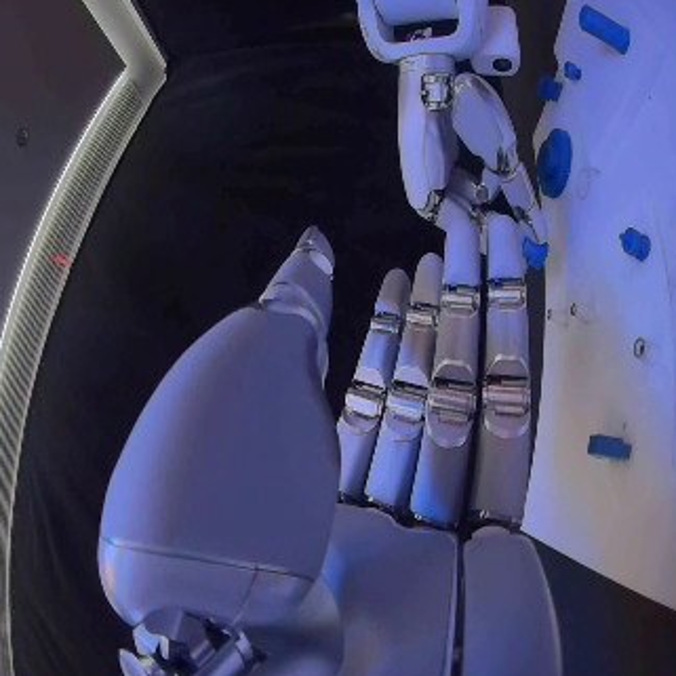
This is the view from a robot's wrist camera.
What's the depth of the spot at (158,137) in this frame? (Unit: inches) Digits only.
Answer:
40.1
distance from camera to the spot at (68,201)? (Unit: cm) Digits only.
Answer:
84.0
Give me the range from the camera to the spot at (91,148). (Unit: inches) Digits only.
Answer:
35.1
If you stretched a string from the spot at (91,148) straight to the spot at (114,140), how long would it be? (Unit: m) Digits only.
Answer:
0.131
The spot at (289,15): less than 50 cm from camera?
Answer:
No
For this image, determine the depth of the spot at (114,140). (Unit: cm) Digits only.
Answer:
99.0
